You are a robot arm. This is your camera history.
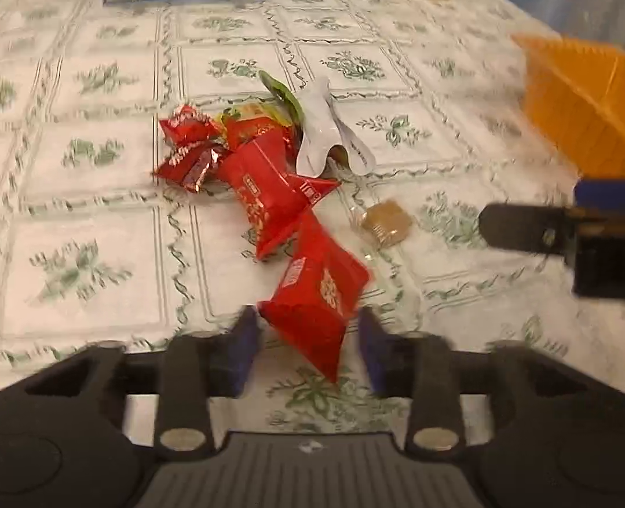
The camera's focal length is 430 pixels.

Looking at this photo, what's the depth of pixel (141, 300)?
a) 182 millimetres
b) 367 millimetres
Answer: a
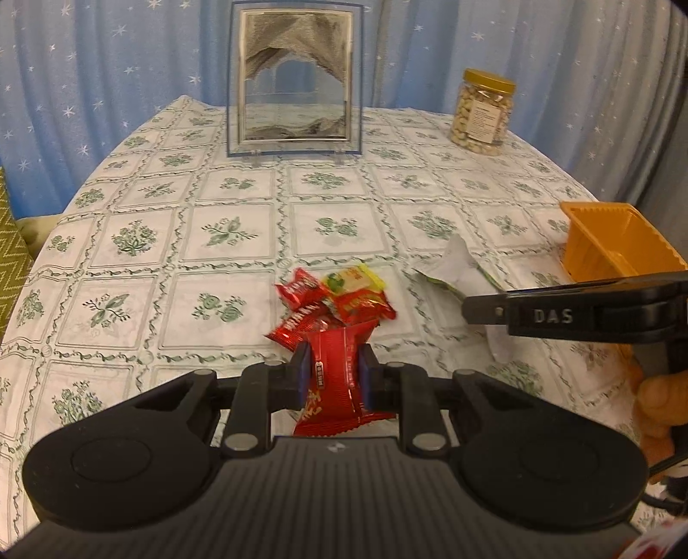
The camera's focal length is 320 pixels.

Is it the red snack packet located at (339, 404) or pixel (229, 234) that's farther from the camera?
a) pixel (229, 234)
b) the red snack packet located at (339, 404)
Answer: a
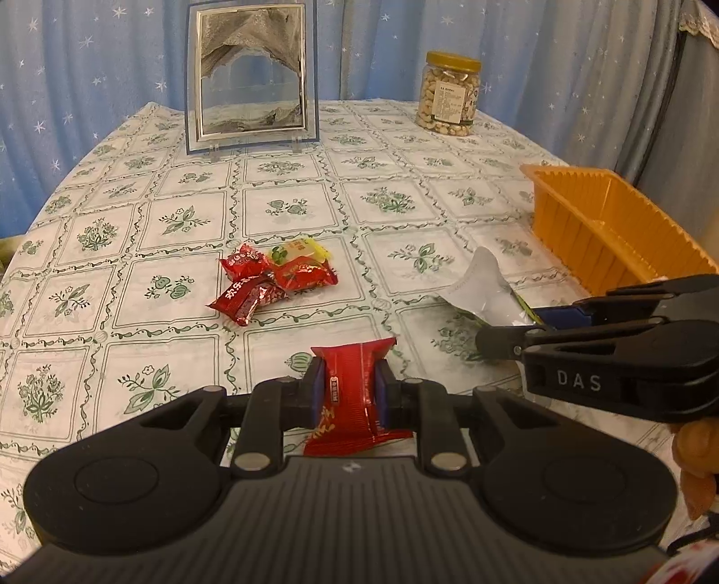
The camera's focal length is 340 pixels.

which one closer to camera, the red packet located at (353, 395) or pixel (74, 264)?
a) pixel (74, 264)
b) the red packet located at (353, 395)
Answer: b
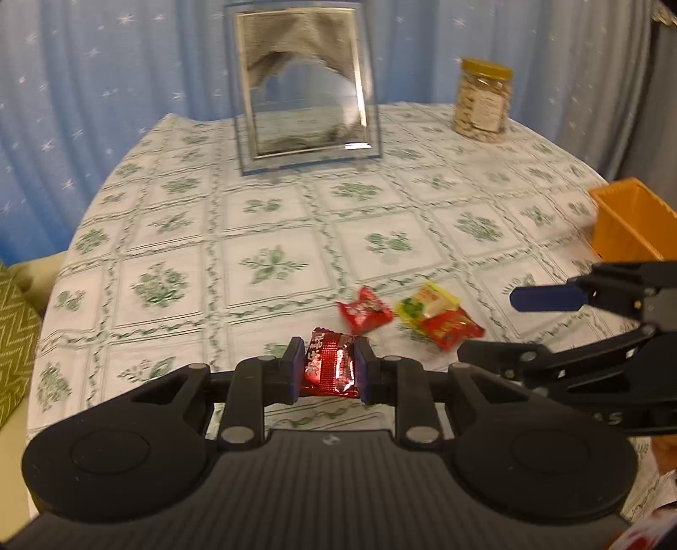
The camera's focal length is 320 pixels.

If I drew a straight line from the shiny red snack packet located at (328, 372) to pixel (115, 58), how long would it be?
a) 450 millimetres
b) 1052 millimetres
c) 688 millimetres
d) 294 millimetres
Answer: c
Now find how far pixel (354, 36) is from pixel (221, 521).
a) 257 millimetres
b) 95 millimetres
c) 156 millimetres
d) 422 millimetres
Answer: d
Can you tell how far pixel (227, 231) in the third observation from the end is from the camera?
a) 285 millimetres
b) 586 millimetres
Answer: a
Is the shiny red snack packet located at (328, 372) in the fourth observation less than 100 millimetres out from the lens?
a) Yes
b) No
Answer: b
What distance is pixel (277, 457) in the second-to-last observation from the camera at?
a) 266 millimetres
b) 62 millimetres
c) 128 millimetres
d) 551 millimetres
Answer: b
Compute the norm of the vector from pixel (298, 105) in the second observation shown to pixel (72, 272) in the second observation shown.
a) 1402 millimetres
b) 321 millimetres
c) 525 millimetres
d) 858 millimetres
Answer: b
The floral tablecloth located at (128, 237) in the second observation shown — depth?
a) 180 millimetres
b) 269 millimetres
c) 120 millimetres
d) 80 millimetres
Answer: b
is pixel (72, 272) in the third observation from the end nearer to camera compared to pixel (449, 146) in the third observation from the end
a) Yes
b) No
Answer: a
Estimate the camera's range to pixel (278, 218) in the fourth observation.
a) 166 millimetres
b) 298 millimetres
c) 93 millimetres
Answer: b
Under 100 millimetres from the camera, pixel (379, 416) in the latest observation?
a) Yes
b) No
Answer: b
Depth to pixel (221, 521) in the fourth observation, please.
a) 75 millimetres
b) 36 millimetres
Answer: b
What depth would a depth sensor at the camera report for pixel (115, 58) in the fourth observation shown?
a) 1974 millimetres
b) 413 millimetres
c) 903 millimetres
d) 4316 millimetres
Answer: b
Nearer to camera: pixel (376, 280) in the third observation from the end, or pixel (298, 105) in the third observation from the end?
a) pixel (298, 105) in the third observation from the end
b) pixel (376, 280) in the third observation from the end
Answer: b
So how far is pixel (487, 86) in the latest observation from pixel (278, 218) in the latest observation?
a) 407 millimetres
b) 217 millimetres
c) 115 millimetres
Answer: a
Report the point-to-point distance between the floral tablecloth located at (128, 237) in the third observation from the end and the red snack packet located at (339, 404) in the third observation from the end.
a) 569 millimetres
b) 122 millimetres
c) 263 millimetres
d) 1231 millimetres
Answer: c
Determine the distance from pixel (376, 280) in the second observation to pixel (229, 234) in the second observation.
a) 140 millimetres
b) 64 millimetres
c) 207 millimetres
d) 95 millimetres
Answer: a
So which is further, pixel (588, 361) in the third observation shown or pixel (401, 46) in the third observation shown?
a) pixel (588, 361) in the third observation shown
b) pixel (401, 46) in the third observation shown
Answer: b
